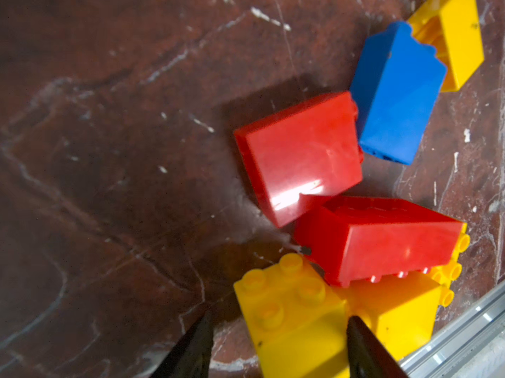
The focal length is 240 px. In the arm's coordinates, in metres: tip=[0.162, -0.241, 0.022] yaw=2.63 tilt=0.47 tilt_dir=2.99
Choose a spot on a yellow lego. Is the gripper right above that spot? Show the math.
Yellow lego: pixel (293, 314)
Going straight down, the gripper lands at: (277, 332)
Error right in the image ~ 0.001 m
Error up in the image ~ 0.017 m
Image right, in the arm's axes = (cos(yaw), sin(yaw)) = (cos(2.63), sin(2.63)) = (-0.872, 0.490)
Image up, in the arm's axes = (-sin(yaw), cos(yaw)) = (-0.490, -0.872)
Move = error right * image right + error up * image up = 0.001 * (-0.872, 0.490) + 0.017 * (-0.490, -0.872) = (-0.009, -0.014) m
Target = tip + move = (0.162, -0.241) + (-0.009, -0.014) = (0.153, -0.255) m
Length of the move = sqrt((-0.009)**2 + (-0.014)**2) = 0.017 m
Lined up (within 0.02 m)? 0.017 < 0.02, so yes
